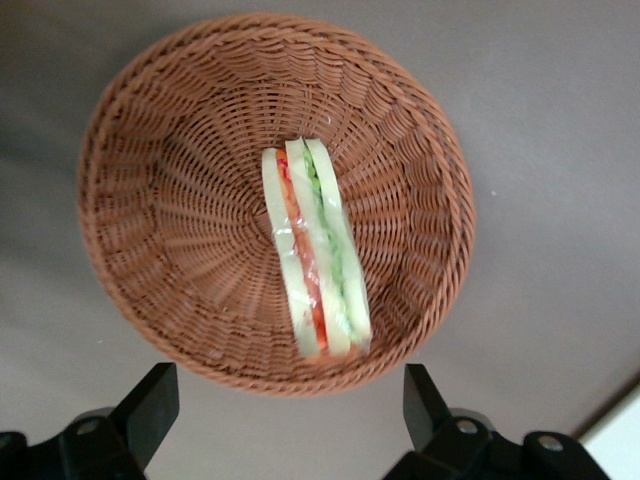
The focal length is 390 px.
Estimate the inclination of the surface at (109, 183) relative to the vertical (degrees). 32
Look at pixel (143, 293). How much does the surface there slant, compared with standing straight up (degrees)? 29
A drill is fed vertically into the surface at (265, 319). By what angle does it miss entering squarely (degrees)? 6
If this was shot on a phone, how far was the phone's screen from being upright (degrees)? 68
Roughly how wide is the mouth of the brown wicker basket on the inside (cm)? 27
